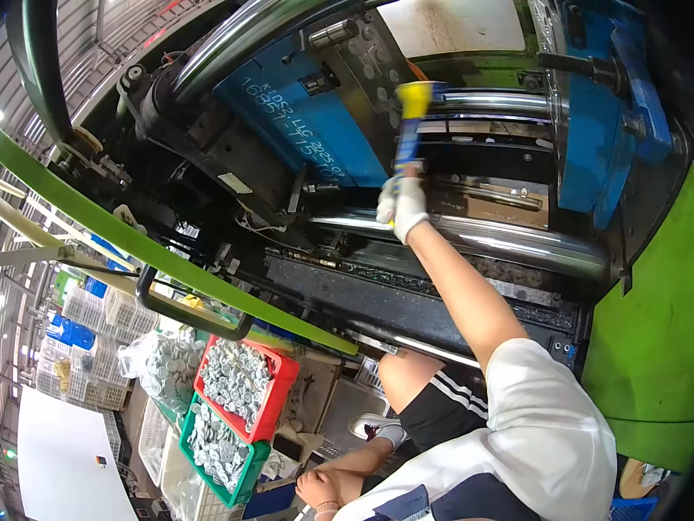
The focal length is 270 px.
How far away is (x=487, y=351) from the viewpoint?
0.327 metres

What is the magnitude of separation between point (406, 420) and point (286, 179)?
0.569 metres

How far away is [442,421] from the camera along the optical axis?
0.425 meters

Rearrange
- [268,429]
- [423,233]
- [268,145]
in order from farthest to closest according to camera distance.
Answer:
[268,429]
[268,145]
[423,233]

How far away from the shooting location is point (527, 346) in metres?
0.262

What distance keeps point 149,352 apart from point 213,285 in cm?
72.5

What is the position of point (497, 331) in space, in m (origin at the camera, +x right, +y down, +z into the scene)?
(0.211, 0.097, 0.321)

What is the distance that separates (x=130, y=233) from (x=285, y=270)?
612 millimetres

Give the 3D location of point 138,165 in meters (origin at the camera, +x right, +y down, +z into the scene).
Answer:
(-0.702, -0.333, 0.663)

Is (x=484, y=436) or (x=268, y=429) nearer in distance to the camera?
(x=484, y=436)

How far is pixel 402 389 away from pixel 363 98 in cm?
55.0

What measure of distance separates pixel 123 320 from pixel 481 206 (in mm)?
2965

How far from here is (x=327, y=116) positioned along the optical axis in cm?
39.3

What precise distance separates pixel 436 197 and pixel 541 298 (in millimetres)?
577

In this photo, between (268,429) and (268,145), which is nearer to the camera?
(268,145)

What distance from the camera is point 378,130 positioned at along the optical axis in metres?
0.441

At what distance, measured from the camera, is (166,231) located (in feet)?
4.580

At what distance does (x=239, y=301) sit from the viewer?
32.0 cm

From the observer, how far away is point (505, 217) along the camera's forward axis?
2.401 feet

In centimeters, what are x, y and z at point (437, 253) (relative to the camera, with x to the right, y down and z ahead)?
(13.0, -1.1, 36.9)

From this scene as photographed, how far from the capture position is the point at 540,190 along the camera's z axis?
0.635 meters

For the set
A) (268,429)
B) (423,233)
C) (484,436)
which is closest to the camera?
(484,436)
